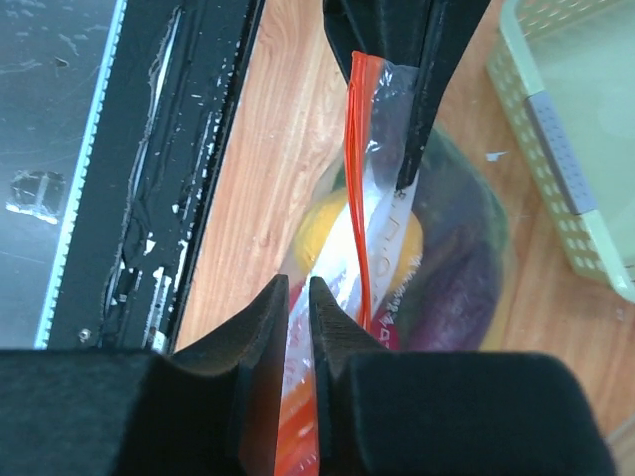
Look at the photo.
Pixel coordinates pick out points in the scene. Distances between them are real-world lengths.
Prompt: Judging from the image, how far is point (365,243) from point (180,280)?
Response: approx 25.6 centimeters

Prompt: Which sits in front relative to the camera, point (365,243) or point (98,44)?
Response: Point (365,243), I think.

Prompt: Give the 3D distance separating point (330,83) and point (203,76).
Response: roughly 11.8 centimeters

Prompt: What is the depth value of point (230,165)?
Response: Its depth is about 35.2 centimeters.

